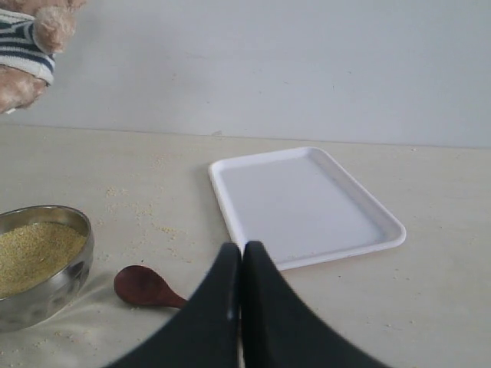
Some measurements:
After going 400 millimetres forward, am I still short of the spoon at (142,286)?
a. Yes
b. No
b. No
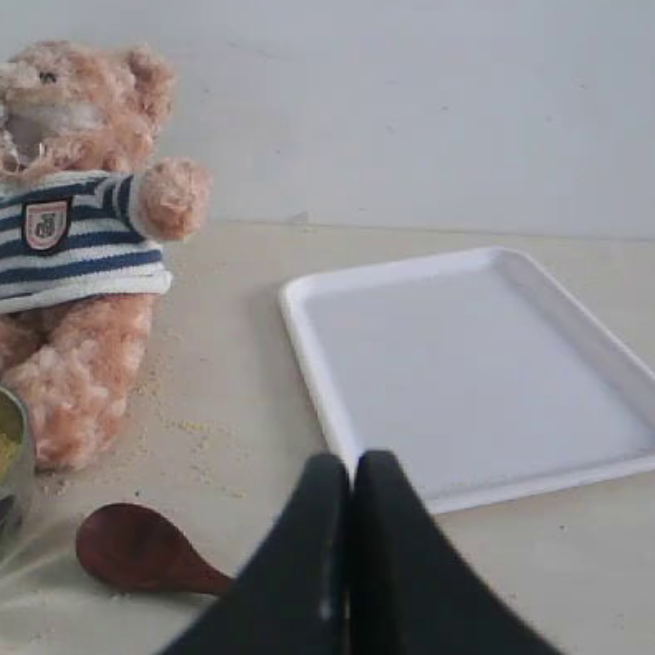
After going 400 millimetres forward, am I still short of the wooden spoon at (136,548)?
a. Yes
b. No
b. No
